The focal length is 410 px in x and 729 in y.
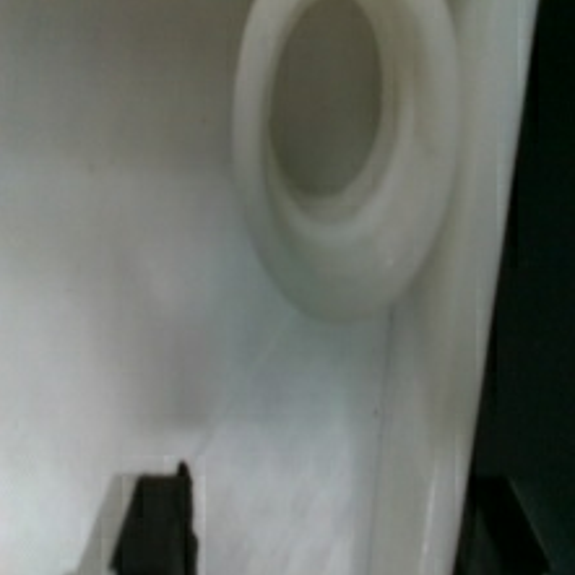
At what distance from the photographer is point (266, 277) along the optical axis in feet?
0.322

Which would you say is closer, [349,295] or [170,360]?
[349,295]

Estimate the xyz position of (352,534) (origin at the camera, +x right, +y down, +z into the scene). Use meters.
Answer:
(0.018, 0.039, 0.114)

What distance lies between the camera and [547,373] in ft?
0.323

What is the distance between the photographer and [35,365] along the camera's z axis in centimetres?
9.8

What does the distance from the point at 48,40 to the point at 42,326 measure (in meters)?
0.036

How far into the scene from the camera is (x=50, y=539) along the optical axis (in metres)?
0.107

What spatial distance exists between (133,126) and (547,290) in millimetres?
95

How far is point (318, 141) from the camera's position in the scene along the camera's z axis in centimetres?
8.9

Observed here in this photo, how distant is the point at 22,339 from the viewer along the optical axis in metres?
0.096

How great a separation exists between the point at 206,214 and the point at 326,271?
31 mm

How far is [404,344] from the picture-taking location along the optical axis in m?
0.090

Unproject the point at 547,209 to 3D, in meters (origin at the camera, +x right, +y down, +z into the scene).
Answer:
(0.057, -0.010, 0.090)

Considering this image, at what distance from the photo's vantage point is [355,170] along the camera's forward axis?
8.5cm

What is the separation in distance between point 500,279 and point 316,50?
0.162 feet

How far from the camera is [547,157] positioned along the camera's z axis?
0.087 m

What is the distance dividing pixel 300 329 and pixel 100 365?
0.048m

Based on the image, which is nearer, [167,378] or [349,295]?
[349,295]

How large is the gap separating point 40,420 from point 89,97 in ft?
0.152

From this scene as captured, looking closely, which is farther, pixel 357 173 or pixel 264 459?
pixel 264 459

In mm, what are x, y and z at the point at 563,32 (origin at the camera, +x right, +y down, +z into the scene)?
(60, -31, 88)
